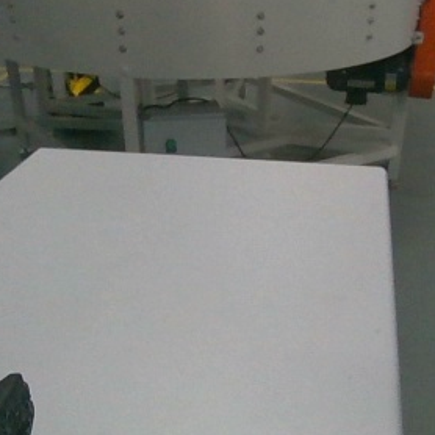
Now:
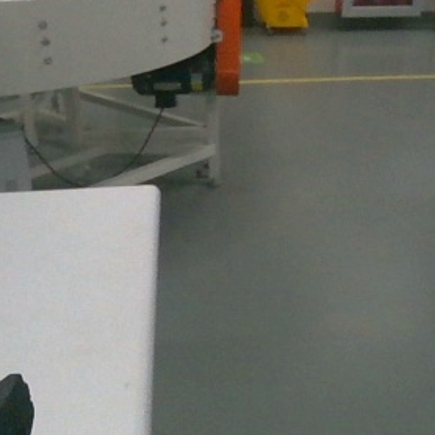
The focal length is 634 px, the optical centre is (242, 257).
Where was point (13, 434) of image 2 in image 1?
on the gripper
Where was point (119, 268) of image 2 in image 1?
[357, 234]
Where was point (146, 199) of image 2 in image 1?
[375, 178]
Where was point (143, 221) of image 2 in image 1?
[375, 196]
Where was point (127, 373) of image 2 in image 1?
[374, 322]
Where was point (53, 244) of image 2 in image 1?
[295, 207]
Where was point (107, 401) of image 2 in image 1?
[359, 342]
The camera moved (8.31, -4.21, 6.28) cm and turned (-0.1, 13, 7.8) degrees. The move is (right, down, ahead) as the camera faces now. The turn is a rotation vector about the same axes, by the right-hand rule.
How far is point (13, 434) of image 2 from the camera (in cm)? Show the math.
In image 1: it moves with the camera, so can't triangulate
Depth ≈ 9.2 cm
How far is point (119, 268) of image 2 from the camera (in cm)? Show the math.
In image 1: (357, 234)
Lens distortion: small
With the camera's turn undone = (357, 234) rotated by (0.1, -13, -7.8) degrees = (208, 228)
Parallax in x = 208 - 119 = 89 px
Pixels from centre = 208 - 242 = -34 px
Depth = (focal length × move right - pixels from centre × move ahead) / parallax = (634 × 8.31 - (-34) × 6.28) / 89 = (5268.54 - (-213.52)) / 89 = 5482.06 / 89 = 61.6 cm
